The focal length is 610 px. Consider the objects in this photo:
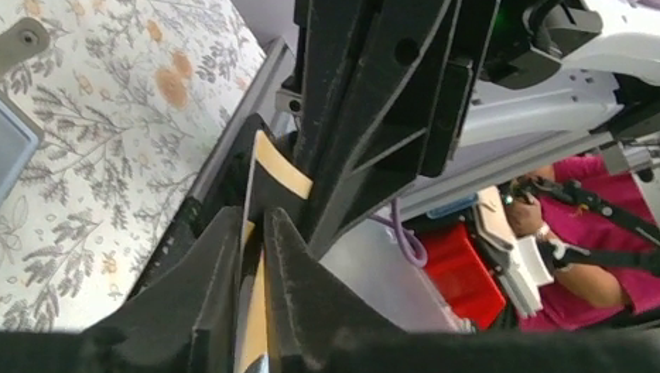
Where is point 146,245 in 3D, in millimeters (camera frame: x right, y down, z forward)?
(-123, 39, 398)

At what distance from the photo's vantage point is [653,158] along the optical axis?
1.031m

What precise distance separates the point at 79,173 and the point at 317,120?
228 mm

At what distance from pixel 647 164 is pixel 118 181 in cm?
91.6

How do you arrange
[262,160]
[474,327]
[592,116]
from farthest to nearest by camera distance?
[474,327] > [592,116] > [262,160]

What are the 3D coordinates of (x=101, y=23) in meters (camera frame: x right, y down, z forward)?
(-0.177, -0.126, 0.445)

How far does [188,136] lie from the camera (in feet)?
1.632

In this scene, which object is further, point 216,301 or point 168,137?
point 168,137

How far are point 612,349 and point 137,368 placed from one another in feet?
0.095

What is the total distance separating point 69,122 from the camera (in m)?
0.375

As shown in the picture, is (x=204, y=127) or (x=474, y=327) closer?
(x=204, y=127)

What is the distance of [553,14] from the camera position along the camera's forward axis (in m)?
0.334

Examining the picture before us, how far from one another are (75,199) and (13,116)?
63 millimetres

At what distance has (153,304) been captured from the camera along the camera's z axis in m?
0.084

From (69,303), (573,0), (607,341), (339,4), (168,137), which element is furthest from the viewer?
(168,137)

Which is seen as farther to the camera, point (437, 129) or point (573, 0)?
point (573, 0)

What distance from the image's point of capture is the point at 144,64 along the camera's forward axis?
0.480 meters

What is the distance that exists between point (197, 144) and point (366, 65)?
0.329 meters

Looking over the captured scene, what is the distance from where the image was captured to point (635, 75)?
17.94 inches

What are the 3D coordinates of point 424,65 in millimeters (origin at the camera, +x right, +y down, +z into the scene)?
(33, -44, 222)

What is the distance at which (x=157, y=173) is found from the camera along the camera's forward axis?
440mm

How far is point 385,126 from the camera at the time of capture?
23.3cm

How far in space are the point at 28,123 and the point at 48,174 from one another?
32 millimetres
